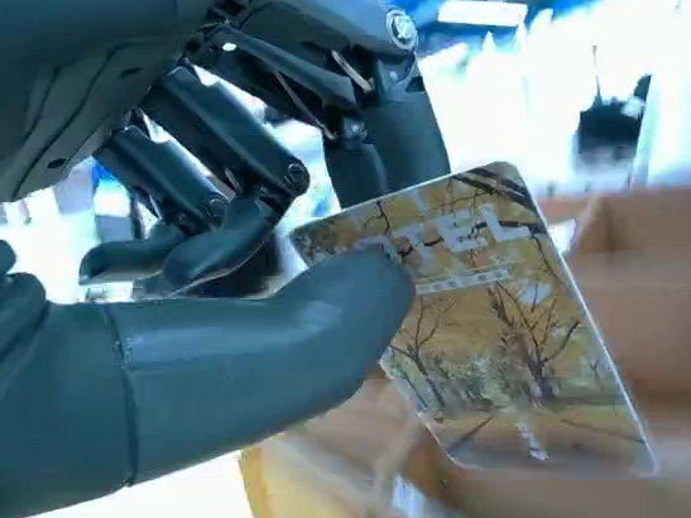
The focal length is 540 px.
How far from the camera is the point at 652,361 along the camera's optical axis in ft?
0.61

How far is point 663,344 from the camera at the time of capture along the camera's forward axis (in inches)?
7.18

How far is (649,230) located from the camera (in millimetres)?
217

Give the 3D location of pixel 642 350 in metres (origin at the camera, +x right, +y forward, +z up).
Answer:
(0.108, 0.189, -0.033)

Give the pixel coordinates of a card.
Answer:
(497, 335)

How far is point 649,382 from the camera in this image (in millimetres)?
189

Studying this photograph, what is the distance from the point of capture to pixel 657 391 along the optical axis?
0.616 ft

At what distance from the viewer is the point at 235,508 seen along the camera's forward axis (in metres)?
0.30

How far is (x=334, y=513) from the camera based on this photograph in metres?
0.20

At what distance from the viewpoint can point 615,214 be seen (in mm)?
227
